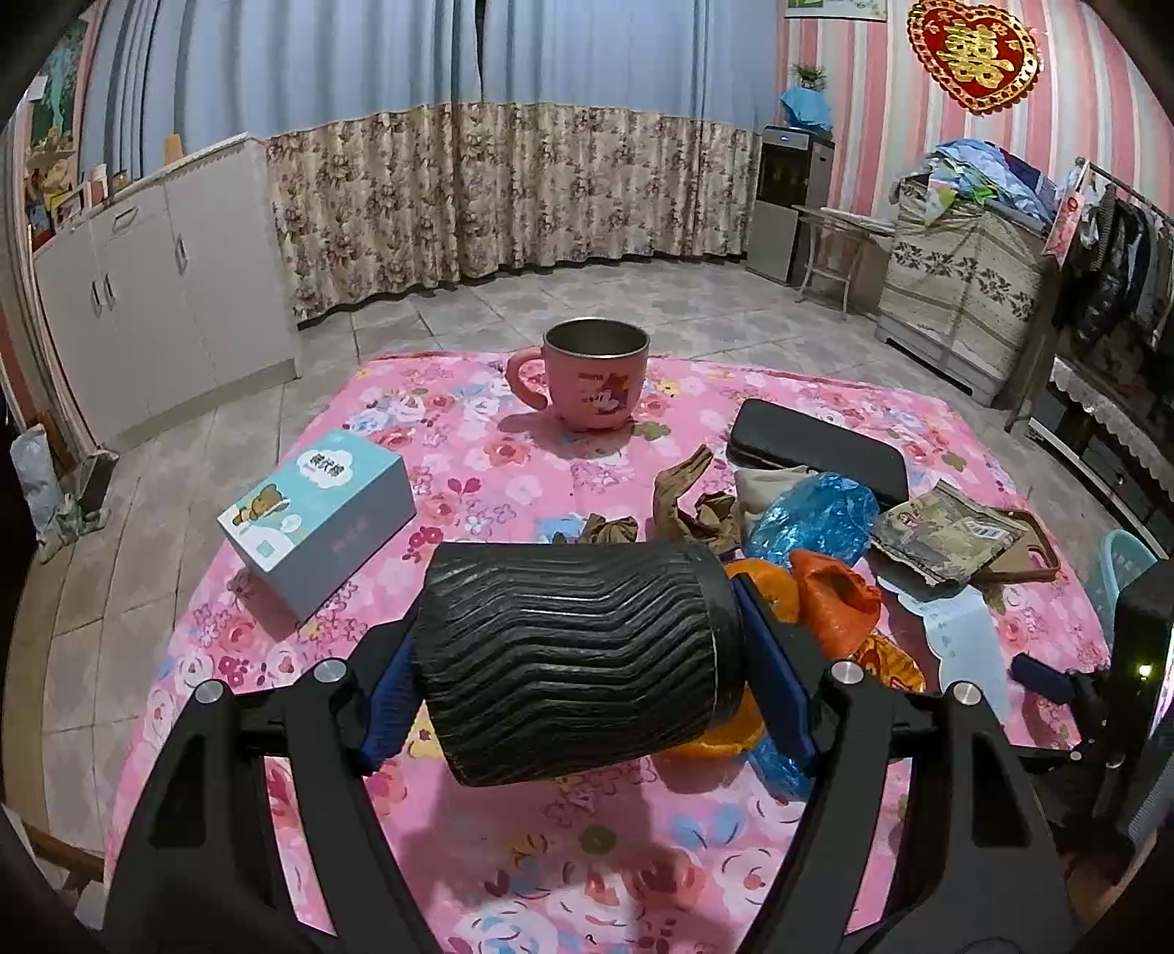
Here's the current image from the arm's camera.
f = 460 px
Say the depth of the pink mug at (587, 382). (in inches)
12.3
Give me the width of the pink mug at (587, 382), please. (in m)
0.102
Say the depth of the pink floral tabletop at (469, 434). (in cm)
34.9
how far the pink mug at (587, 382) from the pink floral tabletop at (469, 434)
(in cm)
10.4
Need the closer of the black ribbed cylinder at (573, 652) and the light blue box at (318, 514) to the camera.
black ribbed cylinder
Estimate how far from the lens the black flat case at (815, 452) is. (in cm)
32.0
